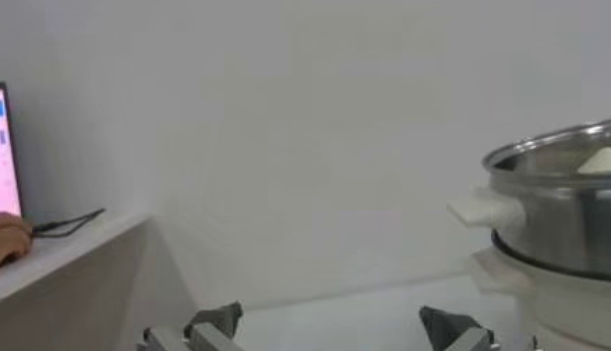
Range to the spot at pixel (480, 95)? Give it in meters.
0.673 m
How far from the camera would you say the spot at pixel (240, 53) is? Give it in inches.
27.9 in
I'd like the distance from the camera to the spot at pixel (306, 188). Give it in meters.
0.729 m
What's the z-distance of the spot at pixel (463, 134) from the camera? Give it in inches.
26.9 in
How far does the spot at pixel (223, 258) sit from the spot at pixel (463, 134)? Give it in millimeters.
431 mm
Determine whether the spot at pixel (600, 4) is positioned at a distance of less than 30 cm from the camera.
no
